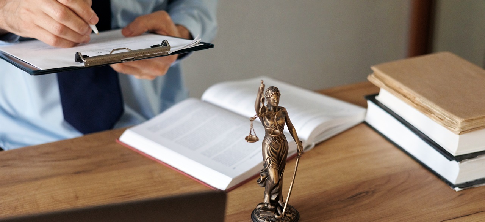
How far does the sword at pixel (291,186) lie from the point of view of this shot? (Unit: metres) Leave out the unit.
0.69

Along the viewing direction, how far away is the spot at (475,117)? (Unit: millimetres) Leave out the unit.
741

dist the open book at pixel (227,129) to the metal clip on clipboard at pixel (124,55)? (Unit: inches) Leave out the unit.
8

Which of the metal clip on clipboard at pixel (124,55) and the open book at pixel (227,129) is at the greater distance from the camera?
open book

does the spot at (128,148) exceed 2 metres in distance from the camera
no

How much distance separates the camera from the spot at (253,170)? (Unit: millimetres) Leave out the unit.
794

